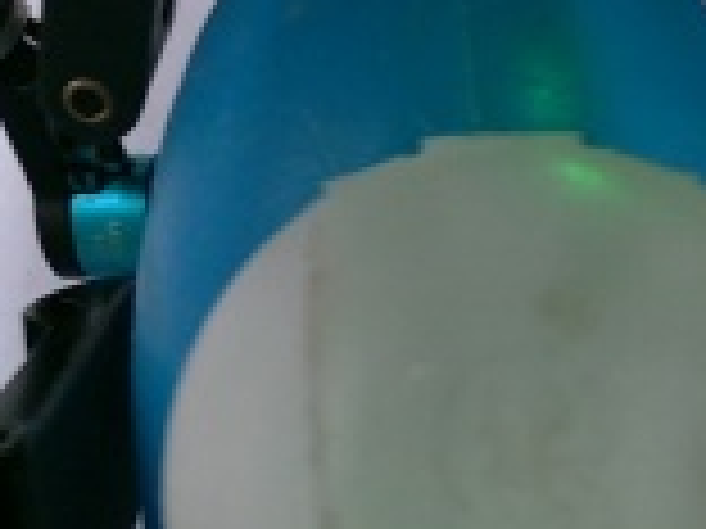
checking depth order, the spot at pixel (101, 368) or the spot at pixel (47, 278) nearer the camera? the spot at pixel (101, 368)
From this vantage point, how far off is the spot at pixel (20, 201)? 12.9 inches
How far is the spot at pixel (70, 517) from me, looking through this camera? 3.1 inches
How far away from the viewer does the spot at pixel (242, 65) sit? 3.0 inches
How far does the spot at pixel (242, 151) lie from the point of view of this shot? 2.8 inches
